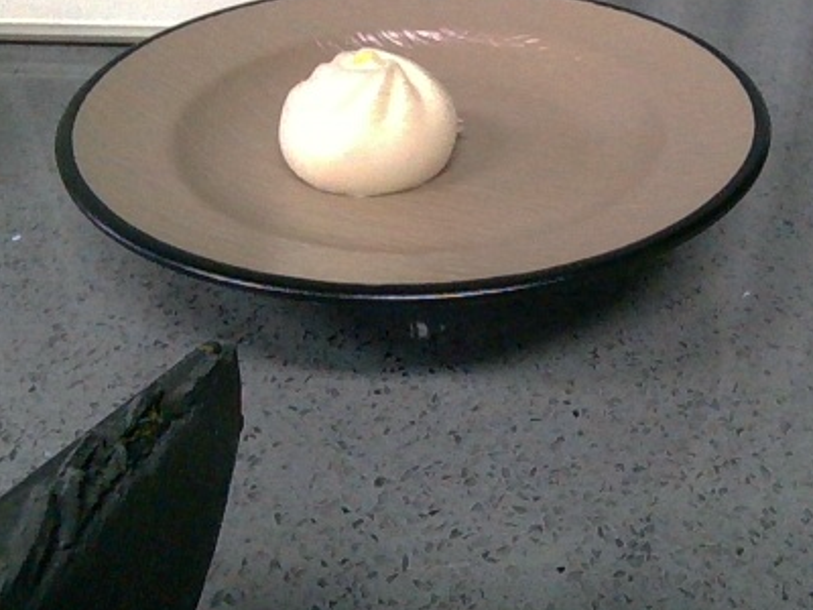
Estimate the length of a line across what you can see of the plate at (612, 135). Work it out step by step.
Actual size ≈ 21.0 cm
Opposite edges: (57, 141), (767, 141)
Size in pixels = 767 - 57 = 710 px
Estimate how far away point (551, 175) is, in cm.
28.7
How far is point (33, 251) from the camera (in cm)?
27.3
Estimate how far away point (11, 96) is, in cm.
38.2
